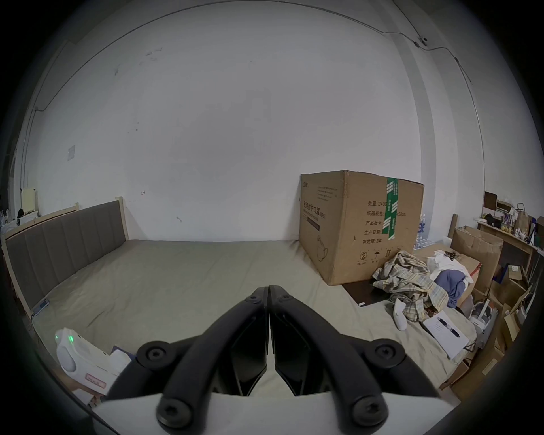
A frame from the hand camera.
measured depth of the spot at x=214, y=306	52 centimeters
distance from the spot at x=195, y=227 to the spot at x=199, y=281	59 centimeters
less depth (the spot at x=397, y=251 vs the spot at x=195, y=227)	the spot at x=397, y=251
depth order the spot at x=206, y=183 vs the spot at x=199, y=281 - farther	the spot at x=206, y=183
est. distance the spot at x=214, y=306 to the spot at x=409, y=183	102 centimeters
distance camera to the spot at x=228, y=127	101 centimeters
